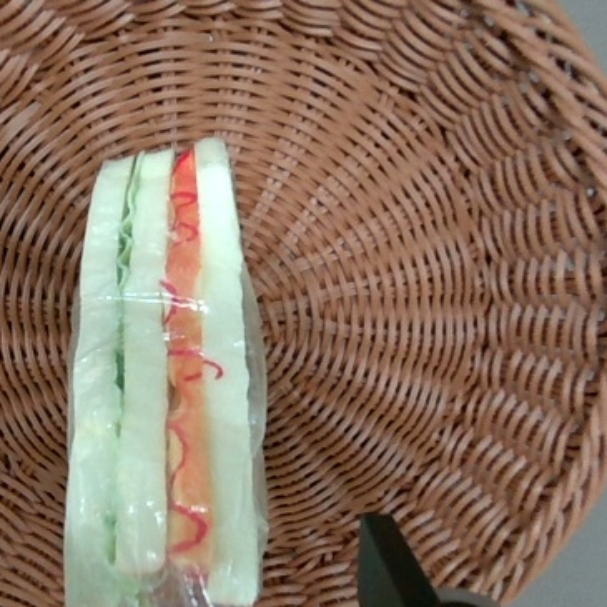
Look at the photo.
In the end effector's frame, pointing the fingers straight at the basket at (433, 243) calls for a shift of 9 cm right and 7 cm up.
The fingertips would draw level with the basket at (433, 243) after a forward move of 9 cm.
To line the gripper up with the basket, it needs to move 9 cm right.
